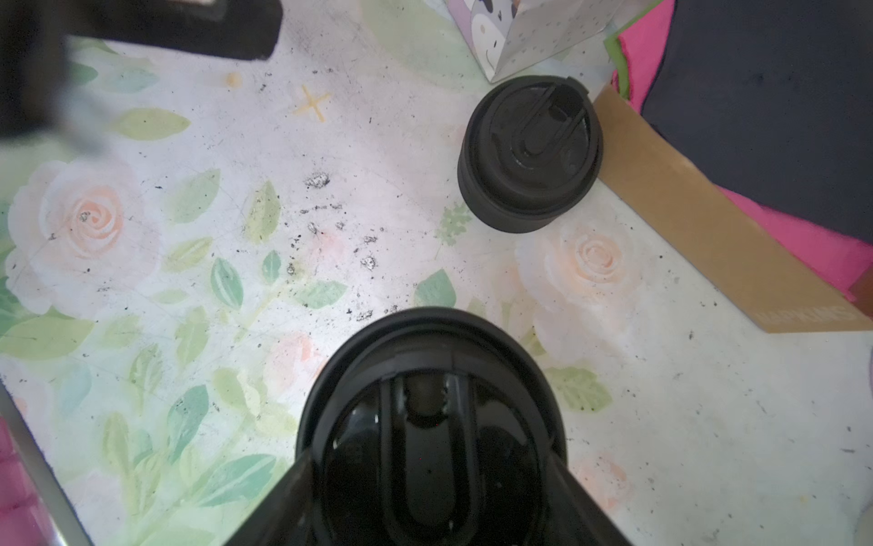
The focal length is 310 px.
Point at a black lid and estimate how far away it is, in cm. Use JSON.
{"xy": [432, 431], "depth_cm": 10.0}
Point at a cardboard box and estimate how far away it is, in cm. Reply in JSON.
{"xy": [774, 289], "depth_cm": 19.5}
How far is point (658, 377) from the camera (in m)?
0.22
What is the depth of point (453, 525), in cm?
9.2
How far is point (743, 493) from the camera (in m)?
0.21
